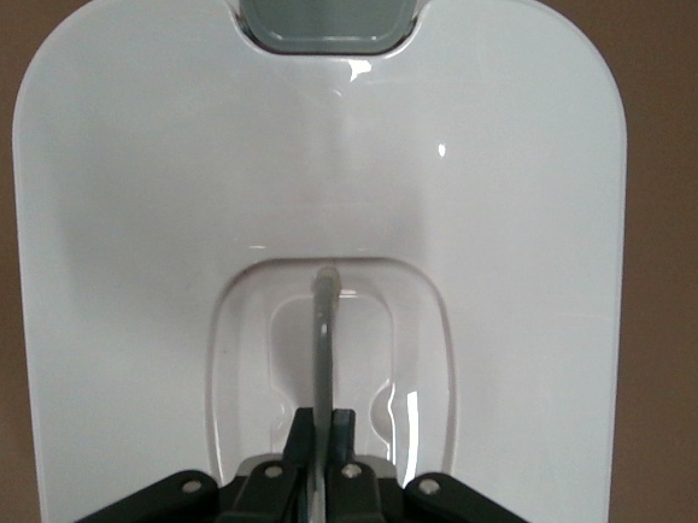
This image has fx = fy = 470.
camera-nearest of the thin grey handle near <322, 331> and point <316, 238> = The thin grey handle near <322, 331>
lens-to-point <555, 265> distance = 18.1 cm
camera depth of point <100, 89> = 16.0 cm
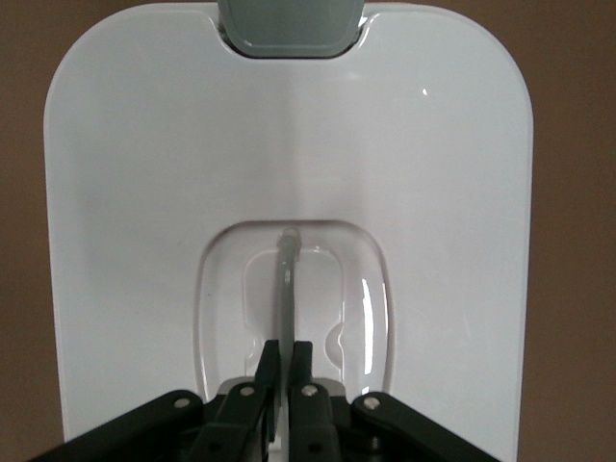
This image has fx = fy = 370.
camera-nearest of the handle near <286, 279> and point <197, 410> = Point <197, 410>
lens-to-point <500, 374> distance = 20.3 cm
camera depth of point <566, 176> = 33.8 cm
